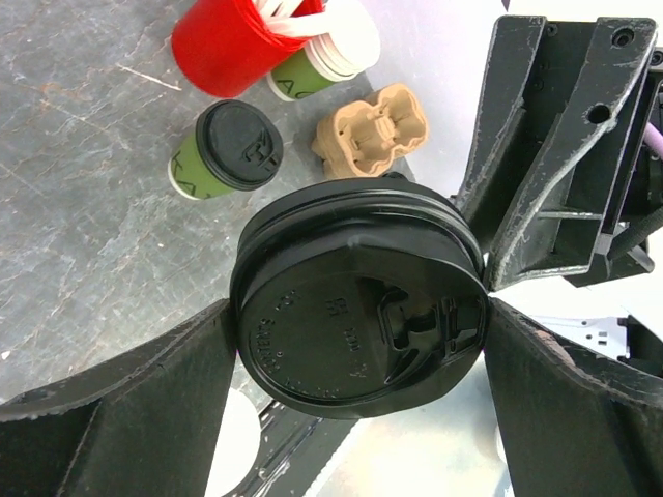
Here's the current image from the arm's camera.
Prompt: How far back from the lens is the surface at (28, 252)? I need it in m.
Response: Depth: 0.413 m.

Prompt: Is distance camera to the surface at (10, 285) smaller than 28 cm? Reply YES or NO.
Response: NO

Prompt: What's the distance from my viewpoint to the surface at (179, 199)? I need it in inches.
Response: I'd estimate 20.2 in.

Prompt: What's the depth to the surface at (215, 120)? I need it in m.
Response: 0.423 m.

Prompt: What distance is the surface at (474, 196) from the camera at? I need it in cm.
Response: Around 16.1 cm.

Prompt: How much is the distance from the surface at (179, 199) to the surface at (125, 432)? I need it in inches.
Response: Looks like 18.2 in.

